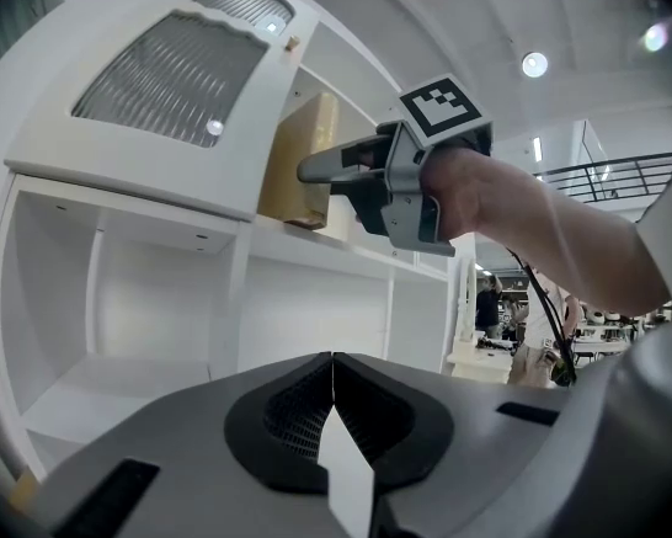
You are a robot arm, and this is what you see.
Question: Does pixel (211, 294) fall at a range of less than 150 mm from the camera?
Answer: No

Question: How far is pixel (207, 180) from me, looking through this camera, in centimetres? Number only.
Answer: 14.9

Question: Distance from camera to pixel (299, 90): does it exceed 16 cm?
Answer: Yes

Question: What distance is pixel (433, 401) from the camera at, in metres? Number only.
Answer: 0.052

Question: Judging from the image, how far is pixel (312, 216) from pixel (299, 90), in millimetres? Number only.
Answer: 315

